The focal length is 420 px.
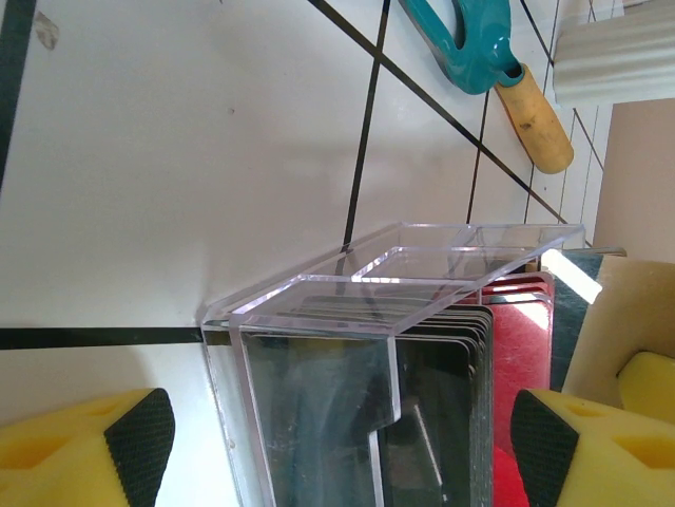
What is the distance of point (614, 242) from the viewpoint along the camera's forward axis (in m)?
0.557

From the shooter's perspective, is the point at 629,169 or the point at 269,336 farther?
the point at 629,169

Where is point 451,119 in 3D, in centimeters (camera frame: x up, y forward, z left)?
(6.4, 19.7, -5.5)

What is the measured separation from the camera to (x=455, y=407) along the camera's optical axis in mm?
98

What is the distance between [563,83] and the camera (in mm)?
315

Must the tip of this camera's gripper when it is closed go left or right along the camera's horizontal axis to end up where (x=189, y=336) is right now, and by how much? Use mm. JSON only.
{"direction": "left", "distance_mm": 38}

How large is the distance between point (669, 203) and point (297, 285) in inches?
23.76

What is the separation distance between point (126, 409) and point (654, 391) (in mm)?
144

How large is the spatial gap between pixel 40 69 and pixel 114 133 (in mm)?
16

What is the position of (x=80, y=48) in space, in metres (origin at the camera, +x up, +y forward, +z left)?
(0.040, 0.079, 0.049)

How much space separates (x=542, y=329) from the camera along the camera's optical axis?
0.124 meters

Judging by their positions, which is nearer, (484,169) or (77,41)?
(77,41)

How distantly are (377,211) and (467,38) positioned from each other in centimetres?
9.5

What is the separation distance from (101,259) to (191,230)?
2.1cm

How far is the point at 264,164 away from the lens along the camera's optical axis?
115 mm

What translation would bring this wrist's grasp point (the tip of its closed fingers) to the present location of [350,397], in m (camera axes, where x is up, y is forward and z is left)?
(0.001, 0.005, -0.002)

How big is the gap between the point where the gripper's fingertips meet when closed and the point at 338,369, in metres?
0.009

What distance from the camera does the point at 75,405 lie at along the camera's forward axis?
0.085 metres

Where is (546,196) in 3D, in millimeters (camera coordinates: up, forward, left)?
(48, 338, -172)

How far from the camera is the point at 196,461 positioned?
109mm

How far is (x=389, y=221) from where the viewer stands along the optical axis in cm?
16.6

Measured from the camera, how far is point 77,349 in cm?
8.4

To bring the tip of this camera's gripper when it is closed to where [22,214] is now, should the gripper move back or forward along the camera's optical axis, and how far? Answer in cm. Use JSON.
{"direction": "back", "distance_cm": 1.9}

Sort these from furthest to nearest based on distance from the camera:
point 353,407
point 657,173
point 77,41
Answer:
point 657,173 → point 353,407 → point 77,41

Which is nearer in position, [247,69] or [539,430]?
[539,430]

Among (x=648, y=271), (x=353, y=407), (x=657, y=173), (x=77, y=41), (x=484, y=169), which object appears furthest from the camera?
(x=657, y=173)

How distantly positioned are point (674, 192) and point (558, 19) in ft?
1.172
